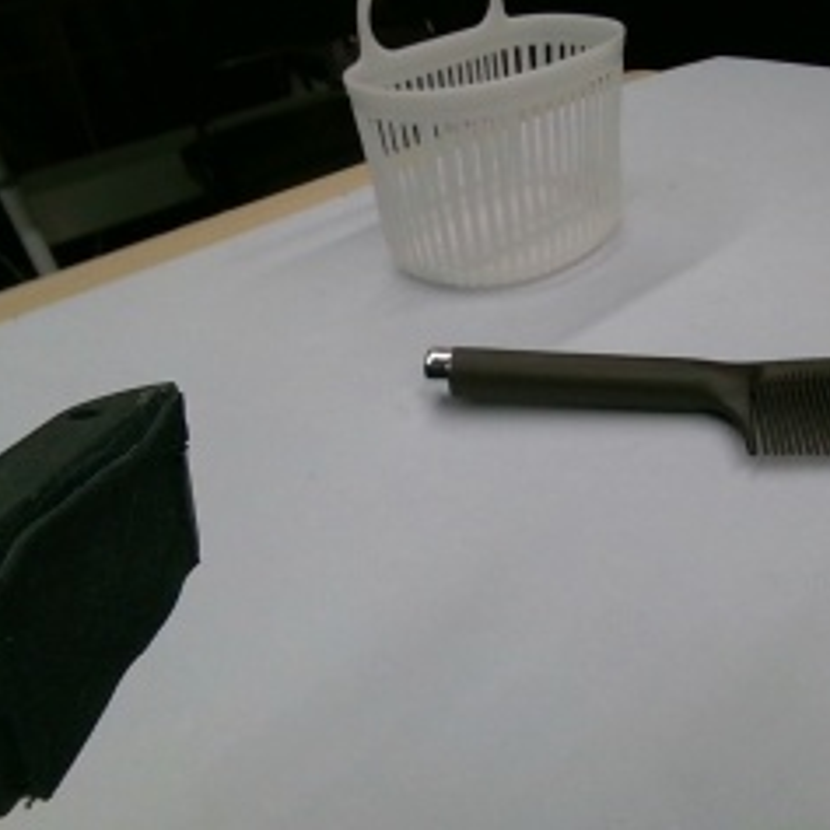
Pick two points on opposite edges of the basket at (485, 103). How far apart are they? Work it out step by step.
True size ≈ 11.6 cm
Edges: (362, 138), (618, 138)
Size in pixels = 618 - 362 = 256 px
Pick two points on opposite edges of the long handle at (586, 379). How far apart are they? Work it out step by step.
True size ≈ 11.5 cm
Edges: (425, 362), (749, 397)
Size in pixels = √((749 - 425)² + (397 - 362)²) = 326 px
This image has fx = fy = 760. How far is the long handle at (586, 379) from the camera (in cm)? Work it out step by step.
Distance = focal length · true size / size in pixels = 760 · 11.5 / 326 = 26.8 cm
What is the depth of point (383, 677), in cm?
19.2
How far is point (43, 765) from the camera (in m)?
0.066
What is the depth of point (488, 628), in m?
0.202
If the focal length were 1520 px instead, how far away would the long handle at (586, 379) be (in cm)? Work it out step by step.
Distance = focal length · true size / size in pixels = 1520 · 11.5 / 326 = 53.6 cm
